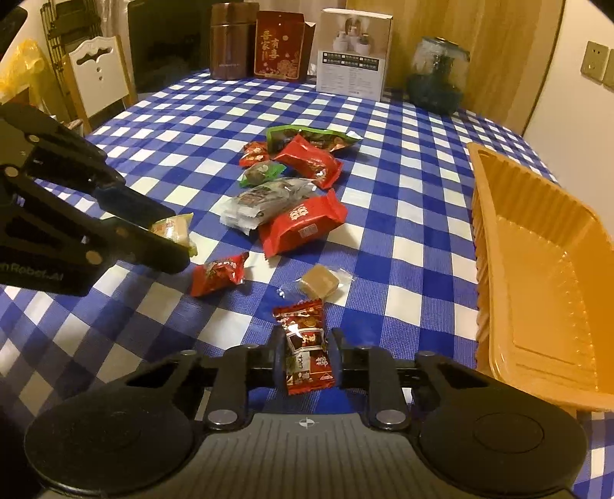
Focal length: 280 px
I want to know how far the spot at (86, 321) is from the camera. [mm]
approximately 161 mm

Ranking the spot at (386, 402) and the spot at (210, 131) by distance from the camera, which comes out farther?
the spot at (210, 131)

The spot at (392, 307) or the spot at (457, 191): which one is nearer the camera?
the spot at (392, 307)

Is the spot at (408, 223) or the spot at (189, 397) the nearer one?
the spot at (189, 397)

